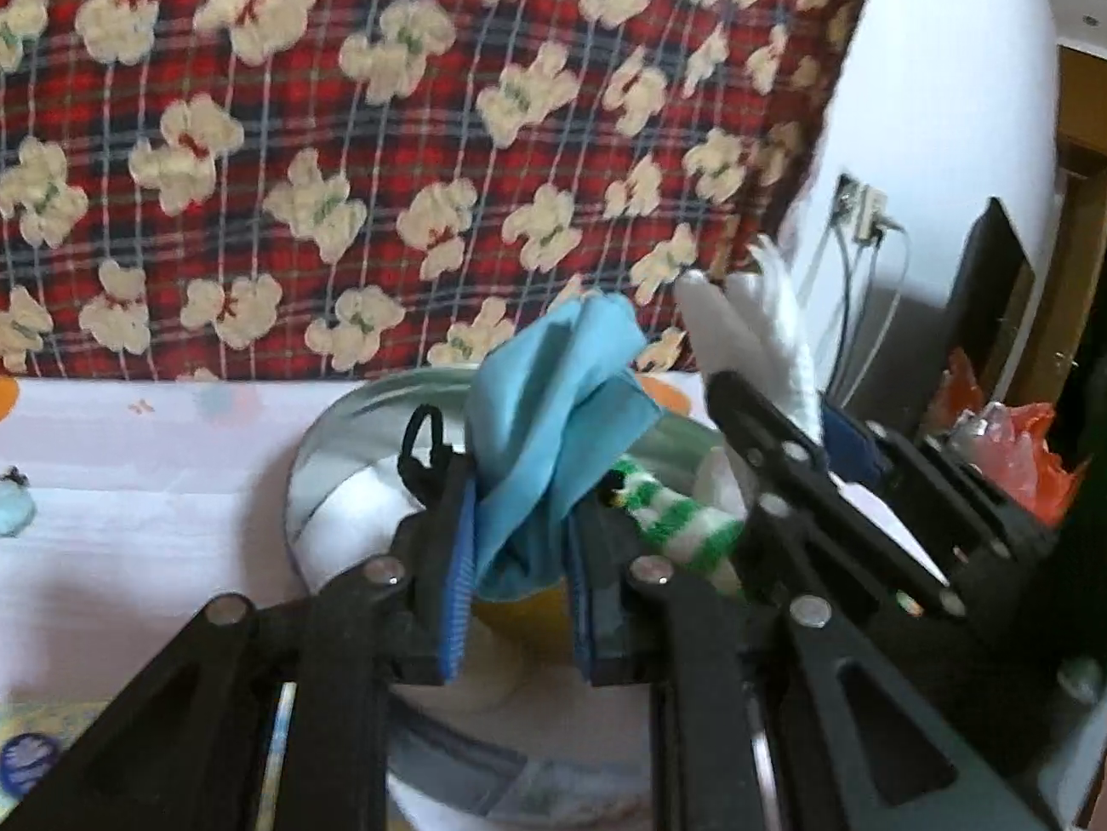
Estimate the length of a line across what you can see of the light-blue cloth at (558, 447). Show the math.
Real span ≈ 3.6 cm
Edges: (471, 454), (635, 441)
Span in pixels = √((635 − 471)² + (454 − 441)²) = 165 px
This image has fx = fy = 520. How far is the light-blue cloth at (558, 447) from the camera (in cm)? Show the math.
Distance = focal length × real span ÷ span in pixels = 520 × 3.6 ÷ 165 = 11.3 cm
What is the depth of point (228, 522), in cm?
23.7
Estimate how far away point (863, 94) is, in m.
0.56
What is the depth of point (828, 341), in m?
0.74
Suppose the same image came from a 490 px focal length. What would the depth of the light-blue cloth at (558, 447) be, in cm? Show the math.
Distance = focal length × real span ÷ span in pixels = 490 × 3.6 ÷ 165 = 10.7 cm
